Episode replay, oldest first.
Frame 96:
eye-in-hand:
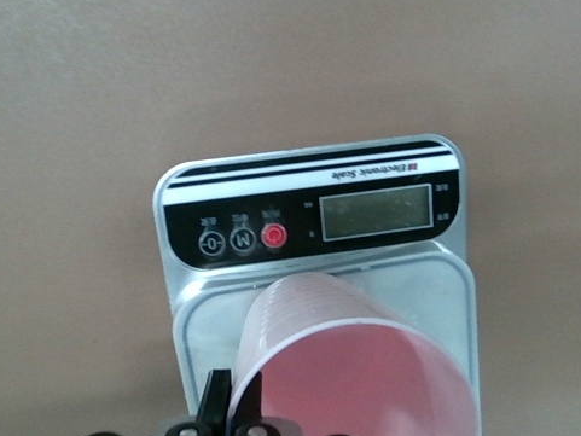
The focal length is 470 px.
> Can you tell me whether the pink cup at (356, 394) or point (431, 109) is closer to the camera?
the pink cup at (356, 394)
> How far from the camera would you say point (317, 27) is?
22.2 cm
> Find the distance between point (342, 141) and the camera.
23.6 cm
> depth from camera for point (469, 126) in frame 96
24.4 cm
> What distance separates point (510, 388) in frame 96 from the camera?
28.5 cm
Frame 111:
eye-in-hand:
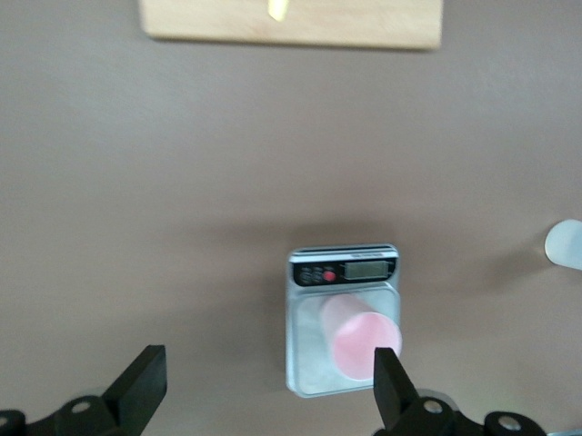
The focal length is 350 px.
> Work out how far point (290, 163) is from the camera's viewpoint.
42.4 cm
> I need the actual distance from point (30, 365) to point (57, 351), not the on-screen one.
3.4 cm
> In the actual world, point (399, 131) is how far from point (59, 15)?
38.9 cm
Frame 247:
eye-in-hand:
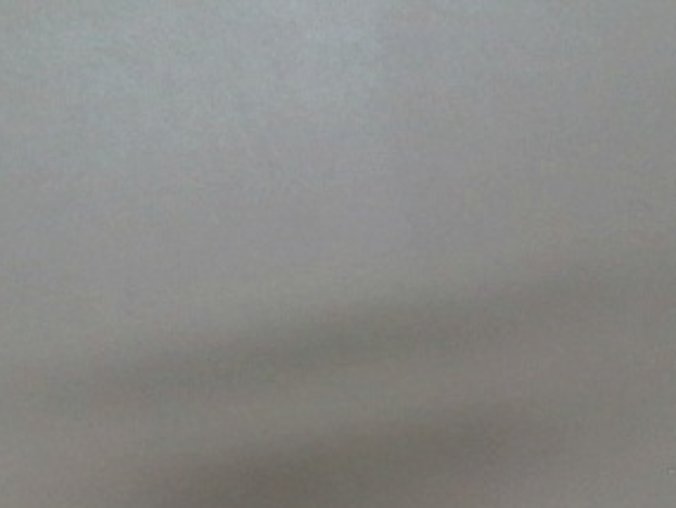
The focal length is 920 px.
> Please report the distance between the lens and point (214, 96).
53.5 cm
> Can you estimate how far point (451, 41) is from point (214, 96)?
13.6 cm
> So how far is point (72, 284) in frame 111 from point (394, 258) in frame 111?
38.6 cm
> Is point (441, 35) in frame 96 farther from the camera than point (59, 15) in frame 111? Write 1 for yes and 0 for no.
0
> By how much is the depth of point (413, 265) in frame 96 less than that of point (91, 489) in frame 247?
34.1 cm
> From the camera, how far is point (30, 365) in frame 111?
41.4 cm
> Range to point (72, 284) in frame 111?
40.4 cm
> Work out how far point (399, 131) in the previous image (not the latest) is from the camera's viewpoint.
44.1 cm
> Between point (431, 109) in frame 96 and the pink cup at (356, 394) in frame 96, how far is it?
14.2 cm
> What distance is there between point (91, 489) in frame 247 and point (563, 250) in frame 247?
32.3 cm
